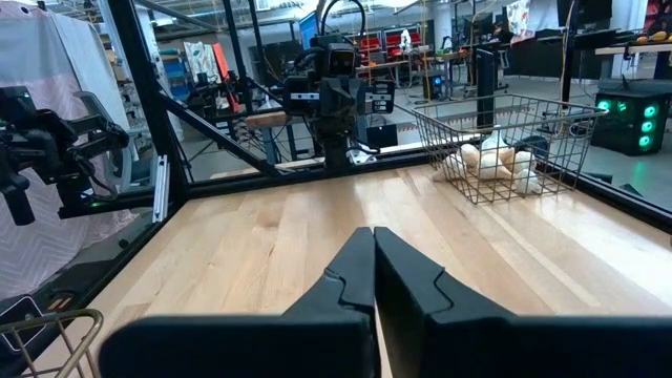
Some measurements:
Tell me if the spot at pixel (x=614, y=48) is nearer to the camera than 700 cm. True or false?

true

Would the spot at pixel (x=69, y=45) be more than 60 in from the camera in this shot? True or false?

true

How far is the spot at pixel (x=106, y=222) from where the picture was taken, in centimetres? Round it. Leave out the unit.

283

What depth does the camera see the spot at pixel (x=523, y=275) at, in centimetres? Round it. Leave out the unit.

36

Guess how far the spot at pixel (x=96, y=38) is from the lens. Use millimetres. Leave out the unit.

2897

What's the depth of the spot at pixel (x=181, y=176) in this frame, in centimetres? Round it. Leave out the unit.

75

